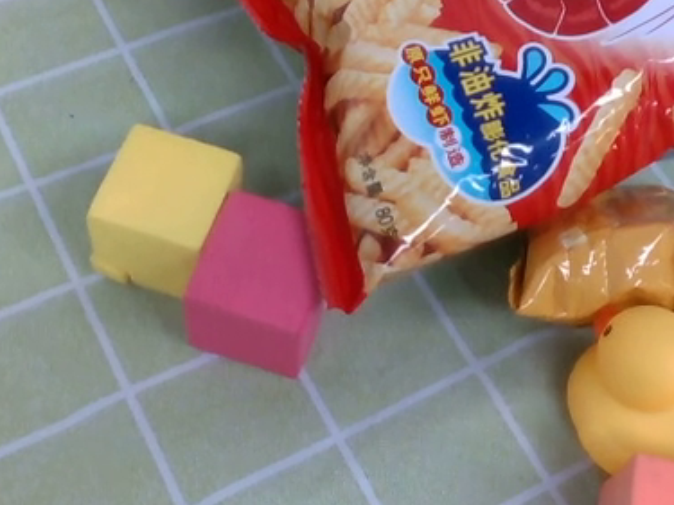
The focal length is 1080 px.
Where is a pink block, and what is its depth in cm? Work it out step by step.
Pixel: (254, 304)
Edge pixels: (235, 361), (286, 205)
Size in the image = √((286 − 235)² + (361 − 205)²) = 164 px
Real size ≈ 5.1 cm
Distance = focal length × real size ÷ size in the image = 1080 × 5.1 ÷ 164 = 33.6 cm
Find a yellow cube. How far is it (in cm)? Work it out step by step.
Pixel: (166, 186)
Edge pixels: (119, 281), (194, 140)
Size in the image = √((194 − 119)² + (281 − 140)²) = 160 px
Real size ≈ 5.2 cm
Distance = focal length × real size ÷ size in the image = 1080 × 5.2 ÷ 160 = 35.1 cm
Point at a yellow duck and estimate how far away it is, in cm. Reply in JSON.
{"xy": [646, 383], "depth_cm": 31.1}
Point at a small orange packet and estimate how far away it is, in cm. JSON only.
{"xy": [642, 245], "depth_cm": 32.5}
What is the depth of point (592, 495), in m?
0.324
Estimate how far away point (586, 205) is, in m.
0.339
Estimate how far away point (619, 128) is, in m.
0.324
